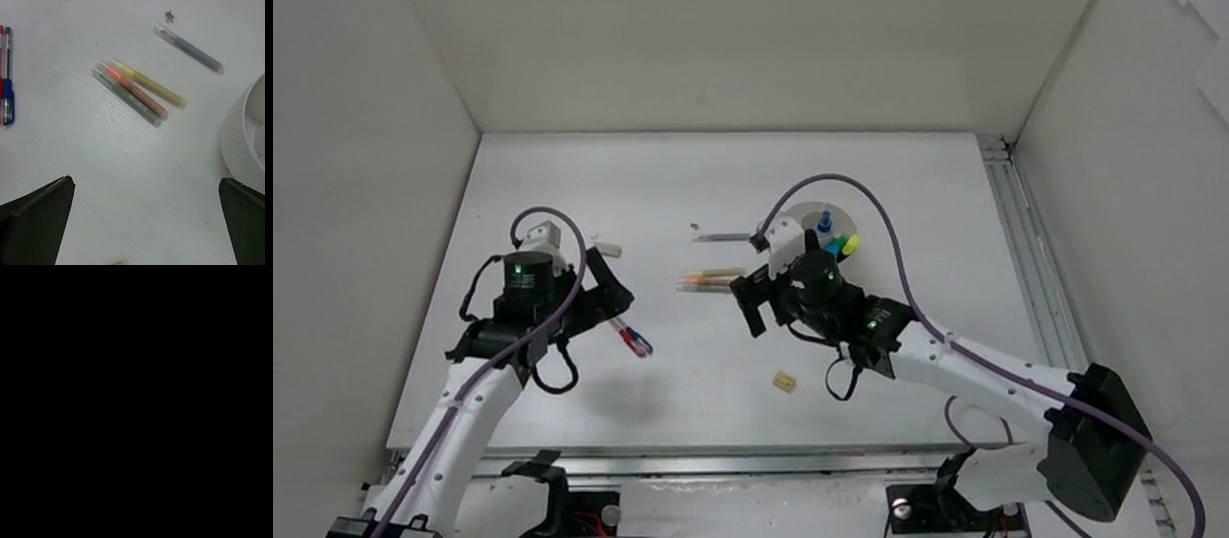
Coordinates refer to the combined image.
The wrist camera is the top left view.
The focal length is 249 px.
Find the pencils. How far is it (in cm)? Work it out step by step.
Position in the image: (137, 92)
Edge pixels: (101, 62), (166, 118)
Apparent size = sqrt((166 - 101)^2 + (118 - 62)^2) = 86 px
Actual size: about 12.0 cm
Depth = focal length * actual size / apparent size = 249 * 12.0 / 86 = 34.7 cm
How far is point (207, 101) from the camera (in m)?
0.343
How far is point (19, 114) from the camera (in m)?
0.327
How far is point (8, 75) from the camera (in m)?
0.337
